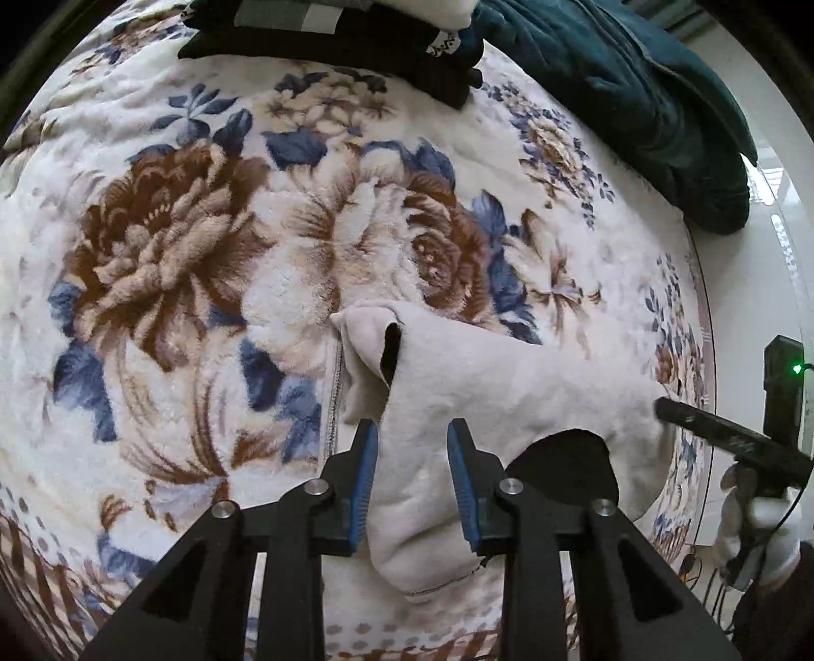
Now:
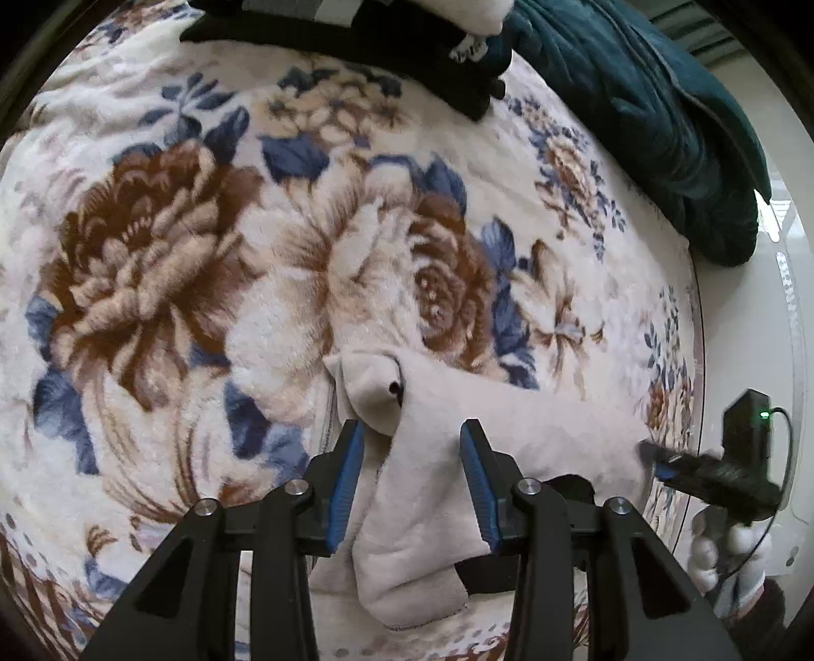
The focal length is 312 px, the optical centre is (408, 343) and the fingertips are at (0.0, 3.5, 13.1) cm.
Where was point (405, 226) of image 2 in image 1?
[399, 200]
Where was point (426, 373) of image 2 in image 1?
[425, 323]
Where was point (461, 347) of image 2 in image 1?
[461, 304]
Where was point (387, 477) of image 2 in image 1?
[389, 421]
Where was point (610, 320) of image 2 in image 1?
[607, 283]
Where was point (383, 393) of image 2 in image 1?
[383, 341]
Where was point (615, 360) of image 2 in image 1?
[617, 321]
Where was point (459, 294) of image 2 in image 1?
[455, 257]
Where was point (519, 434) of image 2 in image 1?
[521, 384]
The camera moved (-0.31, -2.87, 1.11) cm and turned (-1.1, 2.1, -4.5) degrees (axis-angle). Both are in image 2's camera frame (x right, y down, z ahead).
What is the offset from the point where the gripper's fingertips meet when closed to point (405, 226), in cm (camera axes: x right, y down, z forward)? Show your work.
In image 1: (399, 200)
Lens distortion: too large to triangulate
Depth by eye ≈ 17.8 cm
Right of the camera ≈ -0.2 cm
Down from the camera ≈ -7.0 cm
From the fingertips = (right, down, depth) − fingertips = (-0.2, -7.0, 17.8) − (0.0, 3.5, 13.1) = (-0.2, -10.5, 4.7) cm
Between the fingers? no
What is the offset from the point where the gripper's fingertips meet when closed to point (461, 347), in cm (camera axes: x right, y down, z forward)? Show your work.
In image 1: (461, 304)
Lens distortion: small
With the camera's turn undone = (461, 304) rotated by (1.1, -2.1, 4.5) degrees = (453, 302)
Shift in y = 302 − 347 = -45 px
Pixels from centre = 302 − 343 = -41 px
Depth = (focal length × move down − pixels from centre × move ahead) / shift = (312 × (-2.87) − (-41) × 1.11) / (-45) = (-895.44 − (-45.51)) / (-45) = -849.93 / (-45) = 18.9 cm
Right of the camera = (x − centre x) × depth / focal length = (461 − 408) × 18.9 / 312 = 3.2 cm
Down from the camera = (y − centre y) × depth / focal length = (347 − 343) × 18.9 / 312 = 0.2 cm
From the fingertips = (right, down, depth) − fingertips = (3.2, 0.2, 18.9) − (0.0, 3.5, 13.1) = (3.2, -3.3, 5.8) cm
Between the fingers? no
